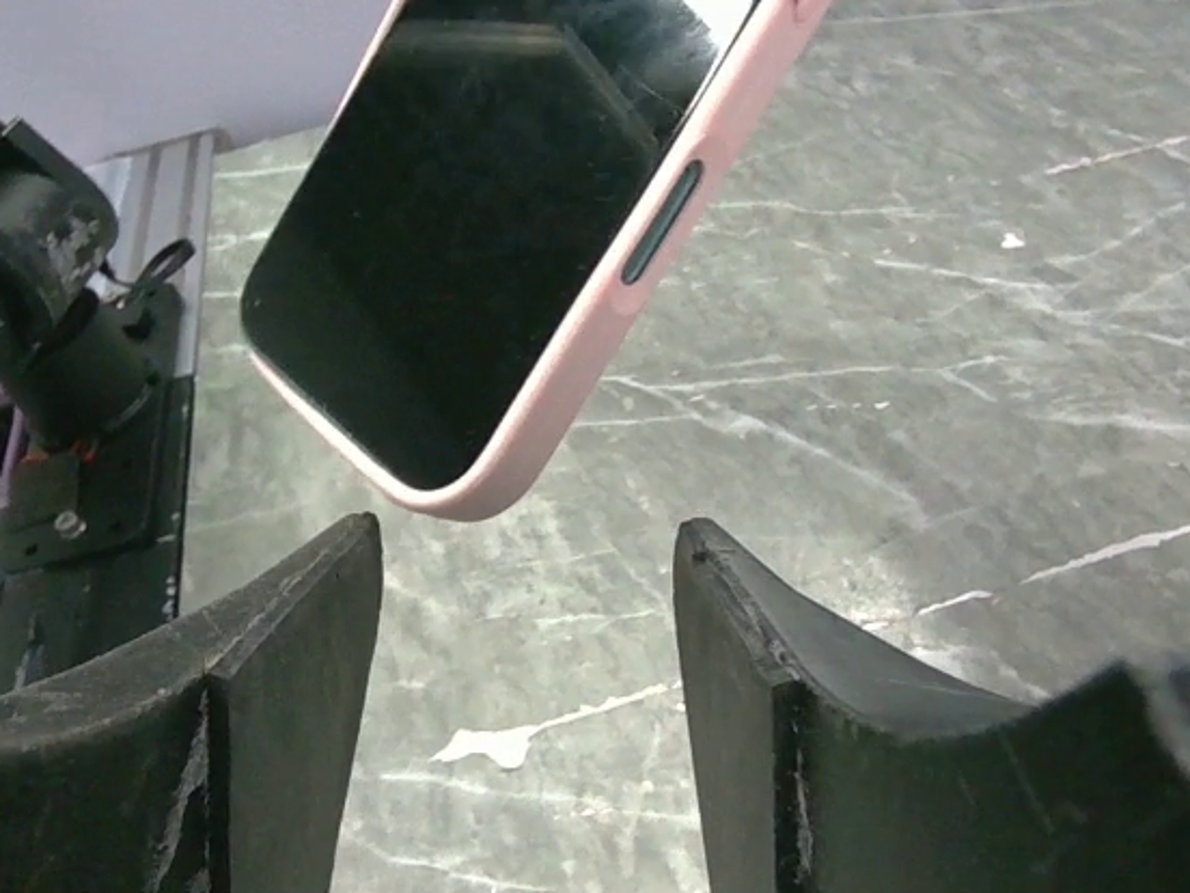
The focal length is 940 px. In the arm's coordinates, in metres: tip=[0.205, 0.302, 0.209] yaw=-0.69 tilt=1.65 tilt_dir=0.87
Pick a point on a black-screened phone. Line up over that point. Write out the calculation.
Black-screened phone: at (518, 190)
Going straight down, the gripper lands at: (528, 538)
Offset right in the picture ≈ 0.007 m
Offset up in the picture ≈ 0.028 m
Picture right, in the arm's axes = (cos(yaw), sin(yaw)) = (cos(-0.69), sin(-0.69)) = (0.771, -0.637)
Picture up, in the arm's axes = (-sin(yaw), cos(yaw)) = (0.637, 0.771)
Move = offset right * picture right + offset up * picture up = 0.007 * (0.771, -0.637) + 0.028 * (0.637, 0.771) = (0.023, 0.017) m
Target = tip + move = (0.205, 0.302) + (0.023, 0.017) = (0.228, 0.319) m
Length of the move = sqrt(0.023^2 + 0.017^2) = 0.029 m
Lined up already (within 0.02 m)? 0.029 >= 0.02, so no
